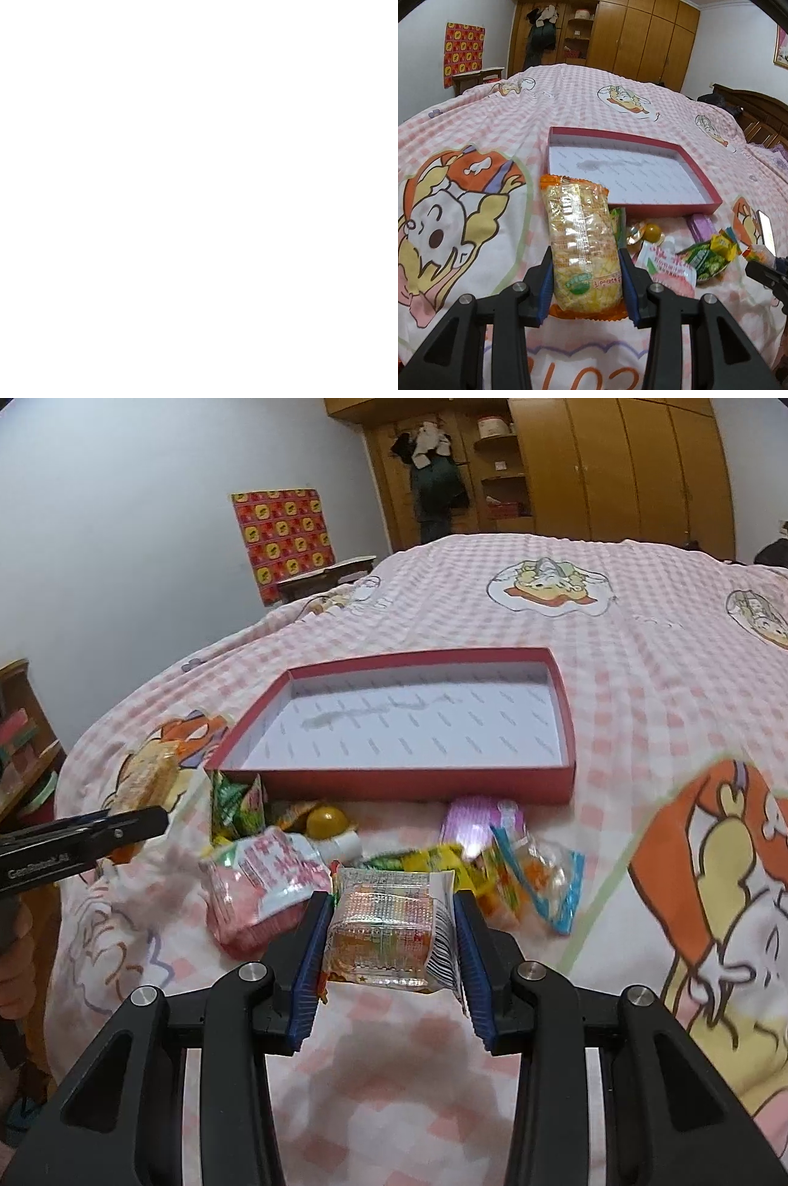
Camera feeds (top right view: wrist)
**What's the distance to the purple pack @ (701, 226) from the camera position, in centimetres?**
23.3 cm

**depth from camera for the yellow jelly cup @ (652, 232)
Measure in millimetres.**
210 mm

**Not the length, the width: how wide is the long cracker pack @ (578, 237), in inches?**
1.6 in

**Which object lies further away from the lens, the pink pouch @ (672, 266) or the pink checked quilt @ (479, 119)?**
The pink checked quilt

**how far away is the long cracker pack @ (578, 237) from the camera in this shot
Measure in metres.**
0.104 m

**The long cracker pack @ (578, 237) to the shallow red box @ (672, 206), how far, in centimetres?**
16.8 cm

